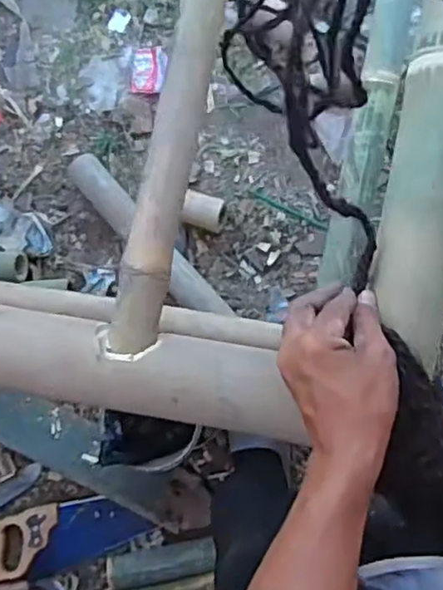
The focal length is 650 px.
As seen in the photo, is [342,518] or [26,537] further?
[26,537]

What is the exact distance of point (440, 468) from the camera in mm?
496

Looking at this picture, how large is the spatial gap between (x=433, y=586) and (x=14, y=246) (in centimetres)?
112.6

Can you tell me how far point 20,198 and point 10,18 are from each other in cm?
41.5

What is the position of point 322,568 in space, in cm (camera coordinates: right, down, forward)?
(6.1, 16.2, 40.3)

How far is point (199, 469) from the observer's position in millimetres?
1370

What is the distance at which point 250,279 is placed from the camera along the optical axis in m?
1.386

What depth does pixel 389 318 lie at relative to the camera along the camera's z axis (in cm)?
51.2

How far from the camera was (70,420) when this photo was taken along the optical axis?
1.342 m

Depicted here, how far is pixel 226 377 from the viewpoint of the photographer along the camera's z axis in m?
0.541

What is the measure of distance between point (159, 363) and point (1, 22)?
121.1 centimetres

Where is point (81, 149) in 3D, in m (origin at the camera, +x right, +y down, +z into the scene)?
(-0.309, -0.320, 1.414)

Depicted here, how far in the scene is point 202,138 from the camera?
1383 mm

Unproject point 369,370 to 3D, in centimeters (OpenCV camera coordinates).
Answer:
(10.3, 5.2, 45.4)

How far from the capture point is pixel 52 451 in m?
1.365

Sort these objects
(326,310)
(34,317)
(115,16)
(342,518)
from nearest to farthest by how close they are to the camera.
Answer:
(342,518) → (326,310) → (34,317) → (115,16)

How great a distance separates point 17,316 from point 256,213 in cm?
88.9

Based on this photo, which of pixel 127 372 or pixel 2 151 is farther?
pixel 2 151

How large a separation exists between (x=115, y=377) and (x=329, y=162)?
3.064 feet

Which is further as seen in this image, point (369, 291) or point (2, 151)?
point (2, 151)

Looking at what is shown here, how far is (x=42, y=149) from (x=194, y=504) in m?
0.823

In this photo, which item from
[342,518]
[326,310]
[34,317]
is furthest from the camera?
[34,317]

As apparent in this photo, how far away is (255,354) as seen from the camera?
551mm
